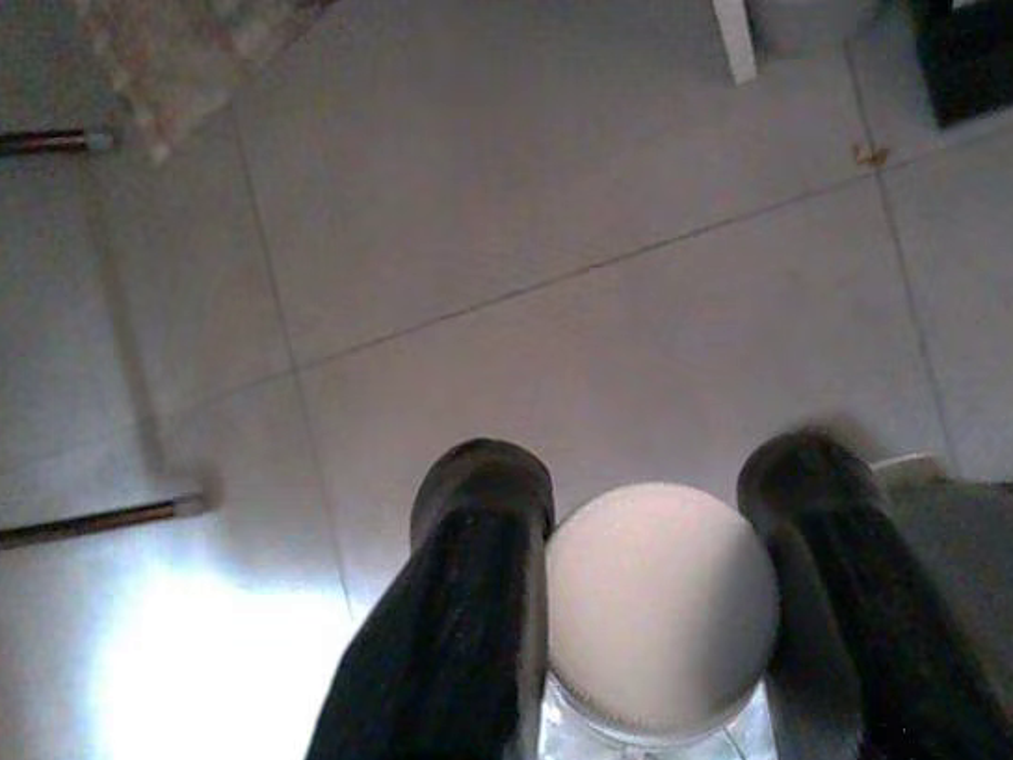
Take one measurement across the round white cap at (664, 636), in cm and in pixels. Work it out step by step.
Real size ~ 2.8 cm
Endpoints: (659, 483), (668, 734)
Apparent size = sqrt((668 - 659)**2 + (734 - 483)**2) = 251 px
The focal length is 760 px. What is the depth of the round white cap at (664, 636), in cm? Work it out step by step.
Distance = focal length * real size / apparent size = 760 * 2.8 / 251 = 8.5 cm
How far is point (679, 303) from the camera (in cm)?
62.3
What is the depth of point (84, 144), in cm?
80.2
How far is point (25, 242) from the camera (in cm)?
87.2
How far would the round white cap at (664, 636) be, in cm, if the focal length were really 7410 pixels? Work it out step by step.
Distance = focal length * real size / apparent size = 7410 * 2.8 / 251 = 82.7 cm
